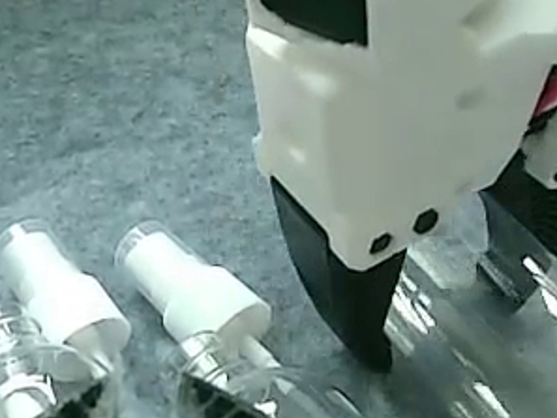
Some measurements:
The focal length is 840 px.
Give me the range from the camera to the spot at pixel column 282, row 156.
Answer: Estimated at 17.7 centimeters.
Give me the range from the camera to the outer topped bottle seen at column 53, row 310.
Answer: Estimated at 20.5 centimeters.
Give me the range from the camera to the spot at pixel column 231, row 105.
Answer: Estimated at 28.5 centimeters.
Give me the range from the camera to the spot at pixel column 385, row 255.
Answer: Estimated at 17.6 centimeters.
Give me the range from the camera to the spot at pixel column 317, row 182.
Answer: Estimated at 16.8 centimeters.
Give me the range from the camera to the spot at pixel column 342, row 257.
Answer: Estimated at 17.5 centimeters.
